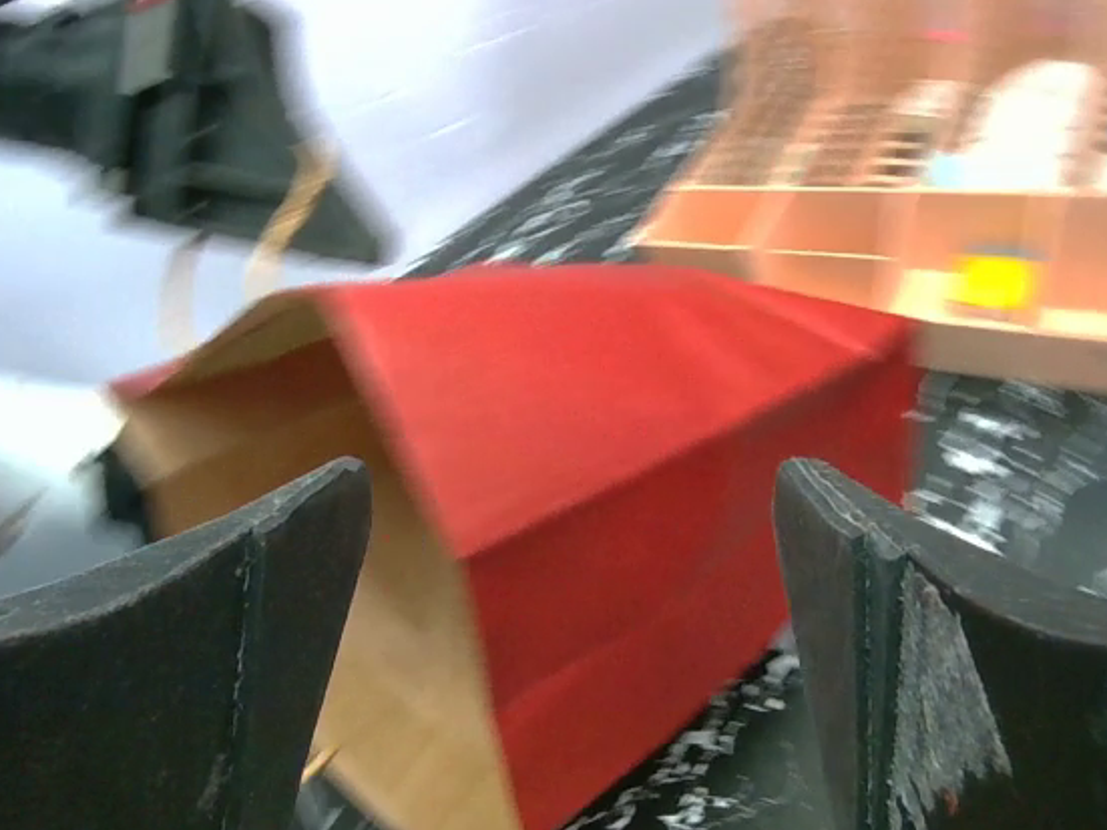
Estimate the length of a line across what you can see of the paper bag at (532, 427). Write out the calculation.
Real span ≈ 19.5 cm
Endpoints: (426, 280), (718, 687)
Span in the image = √((718 − 426)² + (687 − 280)²) = 501 px
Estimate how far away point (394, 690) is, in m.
0.406
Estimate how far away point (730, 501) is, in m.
0.291
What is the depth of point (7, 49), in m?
0.289
